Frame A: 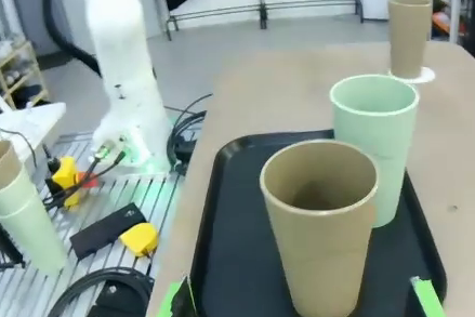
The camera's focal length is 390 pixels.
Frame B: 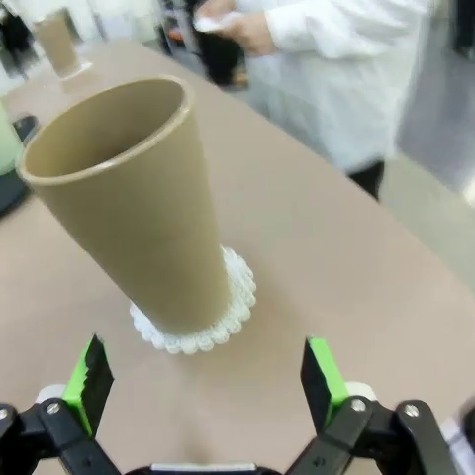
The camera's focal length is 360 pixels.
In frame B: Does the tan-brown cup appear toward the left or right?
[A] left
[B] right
[A]

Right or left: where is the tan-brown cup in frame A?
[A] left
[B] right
[B]

